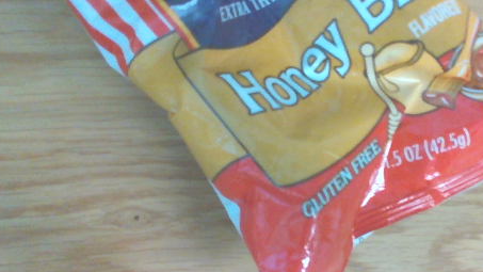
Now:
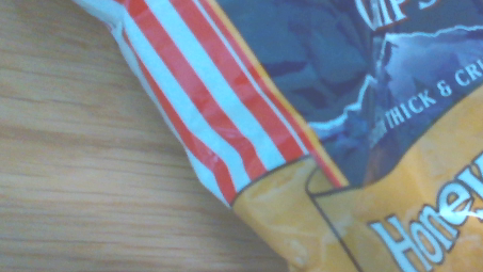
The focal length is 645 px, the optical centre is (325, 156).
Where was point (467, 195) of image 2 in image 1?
[323, 56]
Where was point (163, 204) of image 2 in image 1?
[113, 96]
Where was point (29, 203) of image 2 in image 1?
[11, 103]
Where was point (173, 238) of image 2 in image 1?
[124, 121]
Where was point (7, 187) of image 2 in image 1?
out of view
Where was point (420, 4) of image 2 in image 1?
out of view
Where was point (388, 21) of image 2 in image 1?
out of view
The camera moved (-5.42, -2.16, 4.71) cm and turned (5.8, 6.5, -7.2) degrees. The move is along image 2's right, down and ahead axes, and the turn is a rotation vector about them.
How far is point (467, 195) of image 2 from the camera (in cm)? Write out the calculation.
In image 1: (323, 56)
Lens distortion: small
Without the rotation = (323, 56) rotated by (-5.8, -6.5, 7.2) degrees = (258, 118)
Shift in x = 258 - 467 = -209 px
Pixels from centre = 258 - 325 = -67 px
Depth = (focal length * move right - pixels from centre * move ahead) / shift = (645 * (-5.42) - (-67) * 4.71) / (-209) = (-3495.9 - (-315.57)) / (-209) = -3180.33 / (-209) = 15.2 cm
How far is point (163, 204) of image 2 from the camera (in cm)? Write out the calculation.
In image 1: (113, 96)
Lens distortion: small
Without the rotation = (113, 96) rotated by (-5.8, -6.5, 7.2) degrees = (36, 128)
Shift in x = 36 - 163 = -127 px
Pixels from centre = 36 - 325 = -289 px
Depth = (focal length * move right - pixels from centre * move ahead) / shift = (645 * (-5.42) - (-289) * 4.71) / (-127) = (-3495.9 - (-1361.19)) / (-127) = -2134.71 / (-127) = 16.8 cm
